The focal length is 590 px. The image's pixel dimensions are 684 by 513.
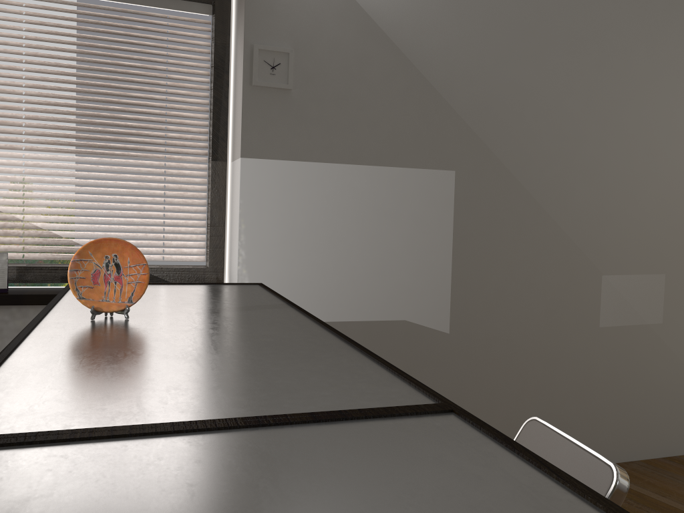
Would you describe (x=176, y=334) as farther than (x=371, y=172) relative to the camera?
No

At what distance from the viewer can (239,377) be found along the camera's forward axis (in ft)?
3.13

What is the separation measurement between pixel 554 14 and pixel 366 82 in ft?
3.75

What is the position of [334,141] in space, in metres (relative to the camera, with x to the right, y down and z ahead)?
(-0.04, -0.54, 2.81)

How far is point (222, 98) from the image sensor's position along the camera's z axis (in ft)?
9.49

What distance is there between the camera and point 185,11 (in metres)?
2.82

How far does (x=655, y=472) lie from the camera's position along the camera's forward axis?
3401 millimetres

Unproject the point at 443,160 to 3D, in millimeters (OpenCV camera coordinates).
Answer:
(516, -486, 3001)

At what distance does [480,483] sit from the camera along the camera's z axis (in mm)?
603

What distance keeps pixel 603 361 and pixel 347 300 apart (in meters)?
1.62

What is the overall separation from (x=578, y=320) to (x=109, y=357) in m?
2.89

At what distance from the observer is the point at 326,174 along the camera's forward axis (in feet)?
9.23

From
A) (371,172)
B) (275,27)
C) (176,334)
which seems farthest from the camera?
(371,172)

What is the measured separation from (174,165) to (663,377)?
3081 millimetres

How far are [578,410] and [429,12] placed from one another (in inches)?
91.7

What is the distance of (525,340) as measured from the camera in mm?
3243

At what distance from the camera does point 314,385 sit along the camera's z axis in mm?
929

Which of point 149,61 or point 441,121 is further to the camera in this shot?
point 441,121

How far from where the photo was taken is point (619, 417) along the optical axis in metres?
3.50

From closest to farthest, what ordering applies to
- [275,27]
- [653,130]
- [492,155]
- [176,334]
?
[176,334] < [275,27] < [492,155] < [653,130]

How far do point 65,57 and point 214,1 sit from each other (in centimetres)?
74

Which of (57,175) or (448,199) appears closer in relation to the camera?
(57,175)

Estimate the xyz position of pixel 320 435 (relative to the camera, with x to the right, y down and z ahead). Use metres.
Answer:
(-0.03, 0.22, 0.72)
